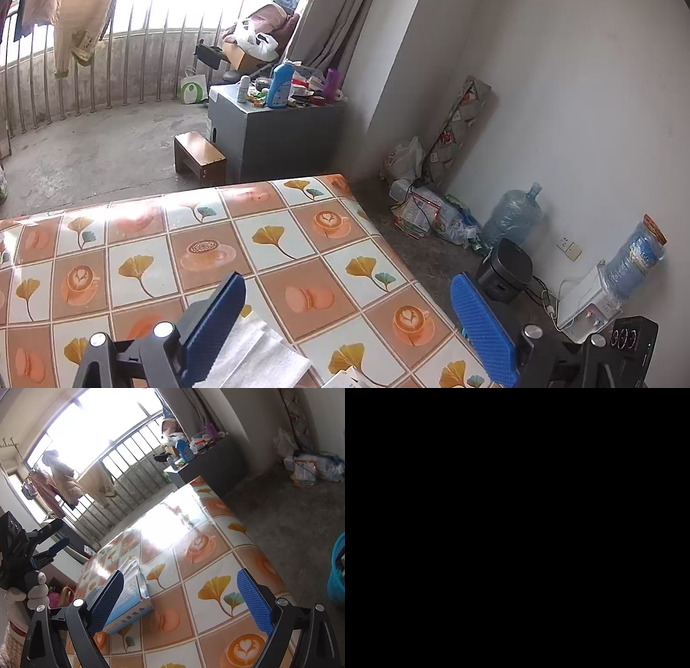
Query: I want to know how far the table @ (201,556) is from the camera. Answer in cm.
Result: 24.8 cm from the camera.
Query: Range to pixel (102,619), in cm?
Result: 7.5 cm.
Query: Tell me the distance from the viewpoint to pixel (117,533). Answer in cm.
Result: 217.1 cm.
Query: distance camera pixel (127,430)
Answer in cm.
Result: Roughly 197.2 cm from the viewpoint.
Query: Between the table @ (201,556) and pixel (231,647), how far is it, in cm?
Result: Estimated: 15.7 cm.
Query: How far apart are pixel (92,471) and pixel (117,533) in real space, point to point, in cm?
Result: It's about 107.8 cm.
